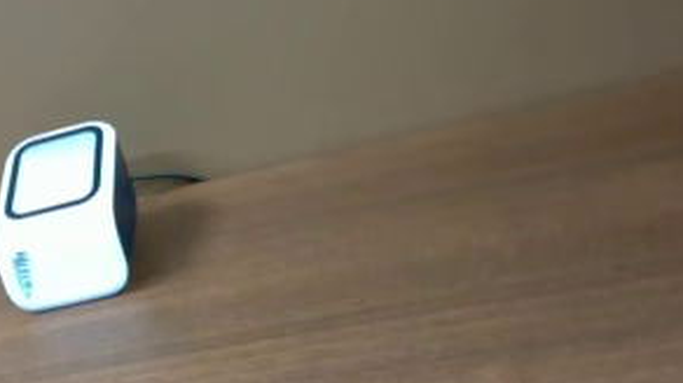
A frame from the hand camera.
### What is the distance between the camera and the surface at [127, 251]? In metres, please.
Around 0.505 metres

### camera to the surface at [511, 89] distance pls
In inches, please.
Around 24.9 inches

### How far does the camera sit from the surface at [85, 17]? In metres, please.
Around 0.569 metres

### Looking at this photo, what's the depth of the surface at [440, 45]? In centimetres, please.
Around 61.1 centimetres

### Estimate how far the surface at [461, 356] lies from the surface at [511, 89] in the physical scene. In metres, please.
Around 0.302 metres

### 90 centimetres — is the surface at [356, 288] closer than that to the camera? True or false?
True

